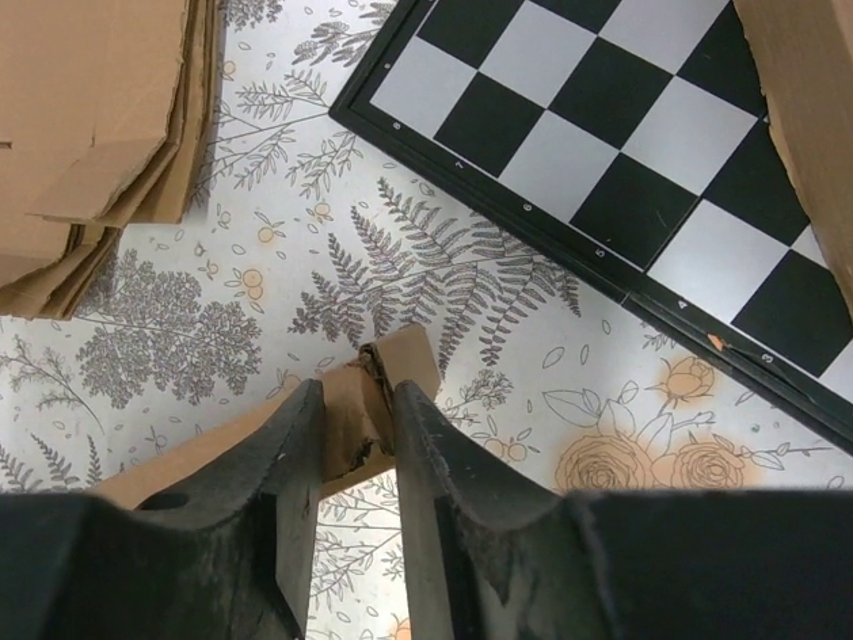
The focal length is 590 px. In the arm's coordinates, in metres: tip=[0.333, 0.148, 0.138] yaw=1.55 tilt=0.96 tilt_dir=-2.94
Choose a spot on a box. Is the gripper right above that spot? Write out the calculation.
Box: pixel (841, 40)
Where the gripper would land: (364, 392)
Offset right in the image ≈ 0.132 m
Offset up in the image ≈ 0.102 m
Image right, in the arm's axes = (cos(yaw), sin(yaw)) = (cos(1.55), sin(1.55)) = (0.021, 1.000)
Image up, in the arm's axes = (-sin(yaw), cos(yaw)) = (-1.000, 0.021)
Move = offset right × image right + offset up × image up = 0.132 × (0.021, 1.000) + 0.102 × (-1.000, 0.021) = (-0.099, 0.134) m
Target = tip + move = (0.333, 0.148) + (-0.099, 0.134) = (0.234, 0.282) m
Distance to move = √((-0.099)² + 0.134²) = 0.167 m
Lined up (within 0.02 m)? 0.167 ≥ 0.02, so no
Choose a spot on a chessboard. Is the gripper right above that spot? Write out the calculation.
Chessboard: pixel (566, 101)
Where the gripper would land: (364, 392)
Offset right in the image ≈ 0.055 m
Offset up in the image ≈ 0.115 m
Image right, in the arm's axes = (cos(yaw), sin(yaw)) = (cos(1.55), sin(1.55)) = (0.021, 1.000)
Image up, in the arm's axes = (-sin(yaw), cos(yaw)) = (-1.000, 0.021)
Move = offset right × image right + offset up × image up = 0.055 × (0.021, 1.000) + 0.115 × (-1.000, 0.021) = (-0.114, 0.057) m
Target = tip + move = (0.333, 0.148) + (-0.114, 0.057) = (0.219, 0.205) m
Distance to move = √((-0.114)² + 0.057²) = 0.127 m
Lined up (within 0.02 m)? 0.127 ≥ 0.02, so no
